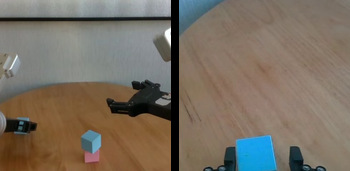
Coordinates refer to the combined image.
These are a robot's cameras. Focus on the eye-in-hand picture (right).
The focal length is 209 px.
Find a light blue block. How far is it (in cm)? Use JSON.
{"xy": [256, 158], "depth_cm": 16.7}
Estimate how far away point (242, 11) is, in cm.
33.3
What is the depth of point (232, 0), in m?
0.354
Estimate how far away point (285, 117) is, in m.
0.219
